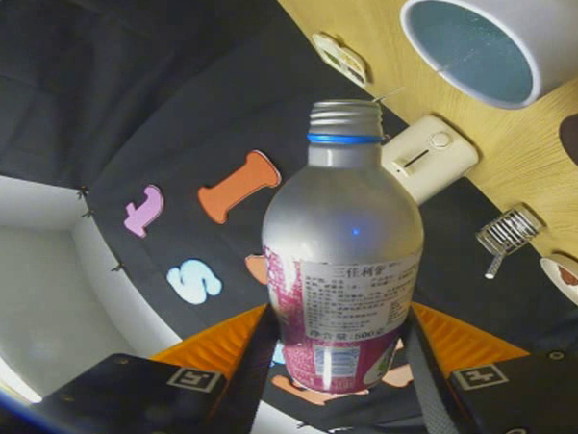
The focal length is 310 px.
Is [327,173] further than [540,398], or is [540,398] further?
[327,173]

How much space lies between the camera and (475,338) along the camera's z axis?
0.309 feet

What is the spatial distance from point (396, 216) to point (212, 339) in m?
0.086

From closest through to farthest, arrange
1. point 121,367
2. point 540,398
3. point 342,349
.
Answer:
point 540,398, point 121,367, point 342,349

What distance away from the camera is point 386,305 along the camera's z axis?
0.106 metres

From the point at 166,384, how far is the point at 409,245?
92 mm

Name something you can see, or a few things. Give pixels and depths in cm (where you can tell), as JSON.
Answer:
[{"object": "bottle", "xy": [342, 243], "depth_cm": 9.6}, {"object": "cup", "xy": [513, 32]}]

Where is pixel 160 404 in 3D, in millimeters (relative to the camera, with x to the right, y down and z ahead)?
(-36, 56, 63)

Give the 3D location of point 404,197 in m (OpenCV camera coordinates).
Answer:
(0.040, -0.008, 0.105)

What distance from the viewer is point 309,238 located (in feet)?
0.324

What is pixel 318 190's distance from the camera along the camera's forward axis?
0.336ft

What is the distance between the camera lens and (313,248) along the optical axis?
98 millimetres

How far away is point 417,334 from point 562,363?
0.197 feet

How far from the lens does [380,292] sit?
0.102 metres

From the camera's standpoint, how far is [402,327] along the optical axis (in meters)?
0.126

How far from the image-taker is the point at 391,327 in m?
0.114

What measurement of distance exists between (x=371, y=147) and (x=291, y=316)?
77mm

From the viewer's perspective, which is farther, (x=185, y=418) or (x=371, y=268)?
(x=371, y=268)
